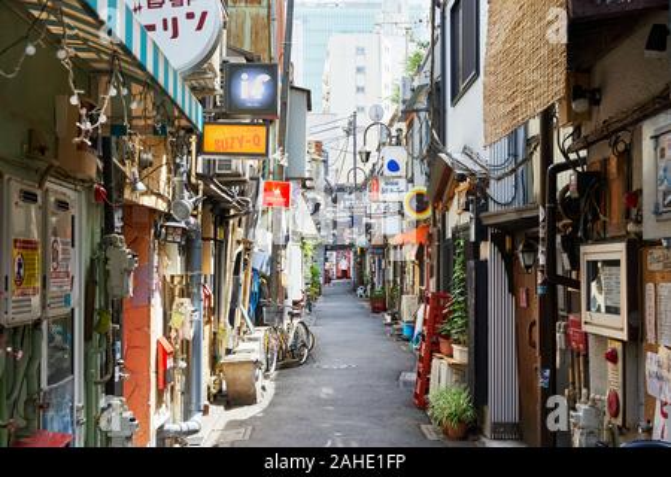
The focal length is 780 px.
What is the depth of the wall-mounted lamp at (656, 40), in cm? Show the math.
Endpoints: (656, 23), (656, 57)
Real size: about 24.1 cm
Size in pixels = 57 - 23 = 34 px
Distance from the camera = focal length * real size / size in pixels = 780 * 24.1 / 34 = 552.9 cm
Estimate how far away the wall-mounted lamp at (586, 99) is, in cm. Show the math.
Endpoints: (571, 99), (601, 99)
Real size: about 27.7 cm
Size in pixels = 601 - 571 = 30 px
Distance from the camera = focal length * real size / size in pixels = 780 * 27.7 / 30 = 720.2 cm
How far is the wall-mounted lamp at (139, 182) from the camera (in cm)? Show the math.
Endpoints: (132, 167), (144, 192)
Real size: about 29.5 cm
Size in pixels = sqrt((144 - 132)^2 + (192 - 167)^2) = 28 px
Distance from the camera = focal length * real size / size in pixels = 780 * 29.5 / 28 = 821.8 cm
